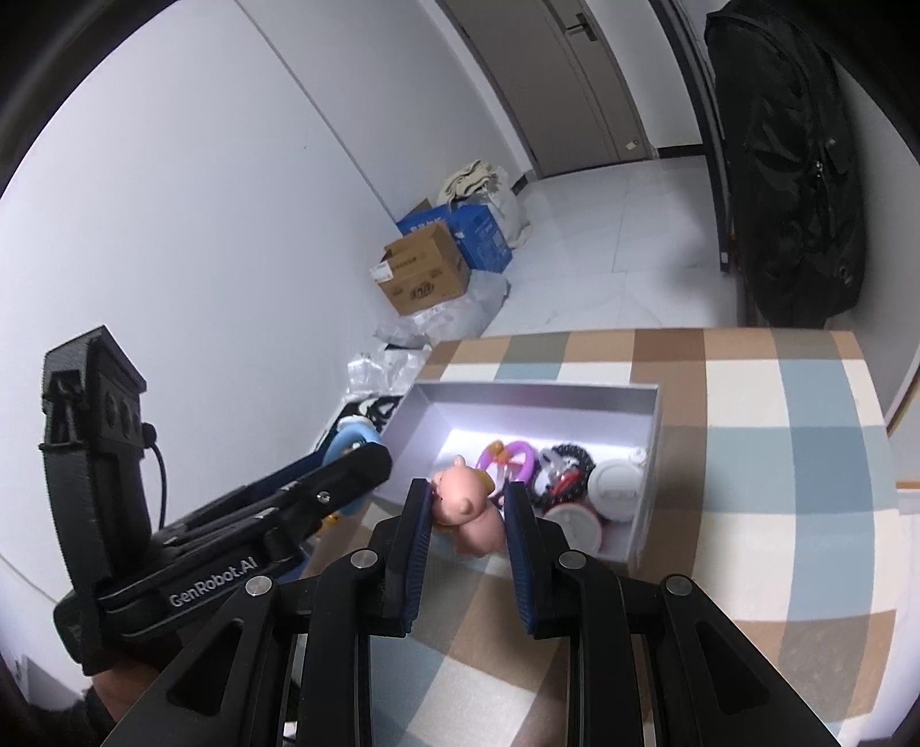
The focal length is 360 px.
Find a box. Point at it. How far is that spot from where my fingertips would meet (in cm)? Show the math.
Where the fingertips would meet: at (472, 496), depth ≈ 12.9 cm
Box: at (423, 270), depth ≈ 106.9 cm
Ahead = object depth - fingertip depth = 106.9 - 12.9 = 94.0 cm
Right of the fingertips ≈ -14.8 cm
Down from the fingertips ≈ -44.4 cm
Distance = √(ahead² + right² + down²) = √(94.0² + (-14.8)² + (-44.4)²) = 105.0 cm
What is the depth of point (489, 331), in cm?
114.6
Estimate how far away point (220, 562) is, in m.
0.075
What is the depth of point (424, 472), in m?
0.284
